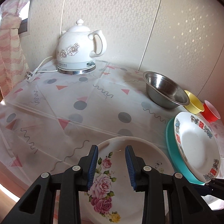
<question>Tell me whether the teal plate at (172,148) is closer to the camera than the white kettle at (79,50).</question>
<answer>Yes</answer>
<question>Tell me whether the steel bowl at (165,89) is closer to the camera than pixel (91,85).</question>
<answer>No</answer>
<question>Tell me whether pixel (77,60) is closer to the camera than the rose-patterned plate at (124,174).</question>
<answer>No</answer>
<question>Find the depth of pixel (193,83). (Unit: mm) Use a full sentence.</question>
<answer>Looking through the camera, pixel (193,83) is about 436 mm away.</answer>
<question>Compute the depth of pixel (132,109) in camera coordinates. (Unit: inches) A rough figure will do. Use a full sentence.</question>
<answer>Pixel (132,109) has a depth from the camera of 10 in.</answer>
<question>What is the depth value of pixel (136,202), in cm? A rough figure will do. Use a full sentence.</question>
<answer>In camera coordinates, pixel (136,202) has a depth of 11 cm.</answer>
